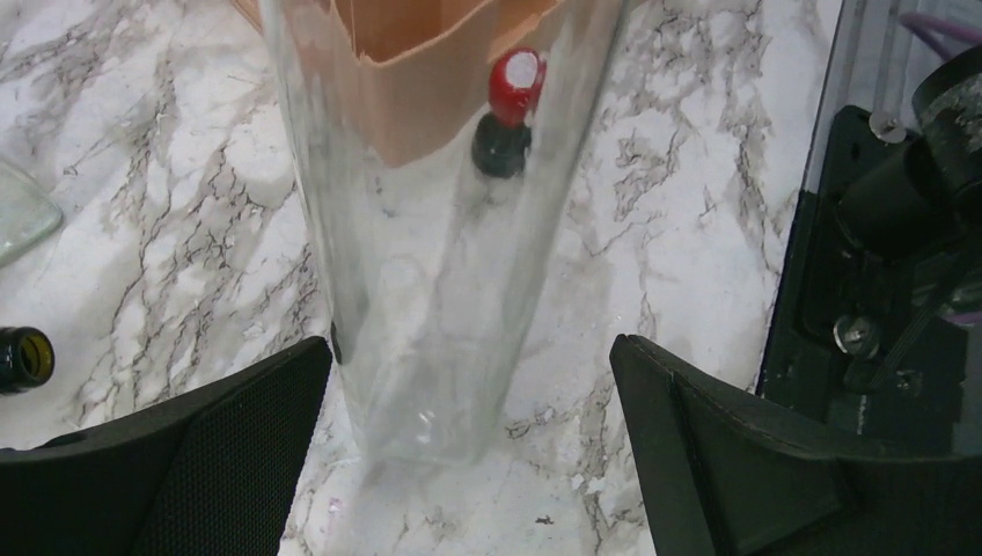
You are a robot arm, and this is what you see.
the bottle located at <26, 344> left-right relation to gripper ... left
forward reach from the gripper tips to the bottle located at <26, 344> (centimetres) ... 4
